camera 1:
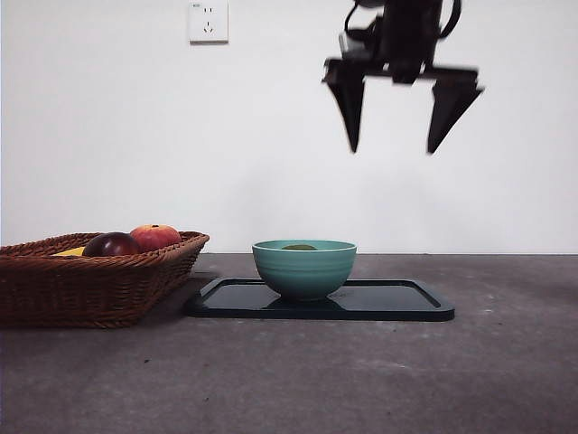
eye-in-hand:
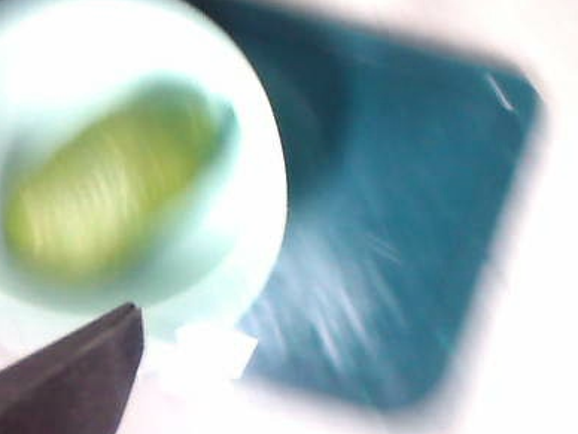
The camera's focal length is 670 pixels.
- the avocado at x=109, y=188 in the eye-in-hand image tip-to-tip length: 9 cm.
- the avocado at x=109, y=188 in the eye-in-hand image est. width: 4 cm.
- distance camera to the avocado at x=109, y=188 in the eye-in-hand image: 23 cm.
